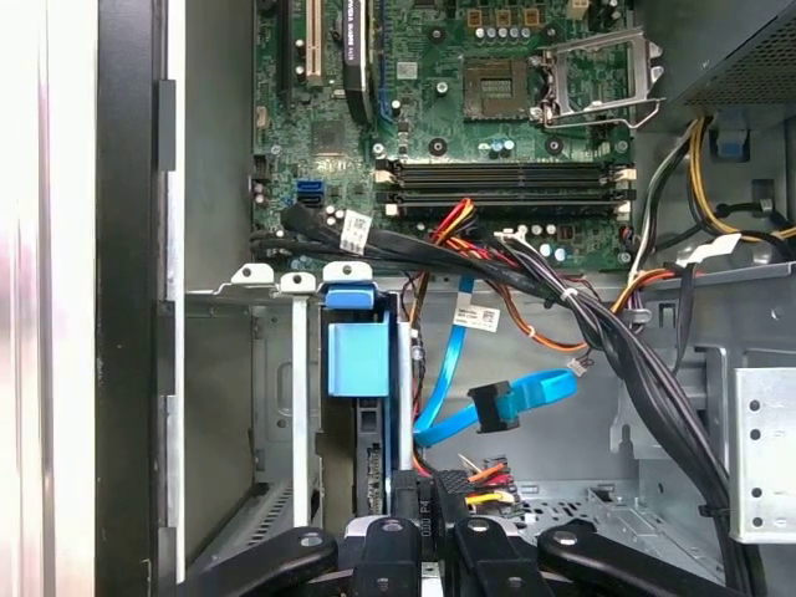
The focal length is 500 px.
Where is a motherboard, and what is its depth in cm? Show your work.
Pixel: (399, 108)
Edge pixels: (254, 135), (631, 135)
Size in pixels = 631 - 254 = 377 px
Real size ≈ 24.4 cm
Distance from the camera = focal length * real size / size in pixels = 500 * 24.4 / 377 = 32.4 cm
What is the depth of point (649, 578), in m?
0.094
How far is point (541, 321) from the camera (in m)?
0.326
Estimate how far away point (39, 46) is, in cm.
34.3
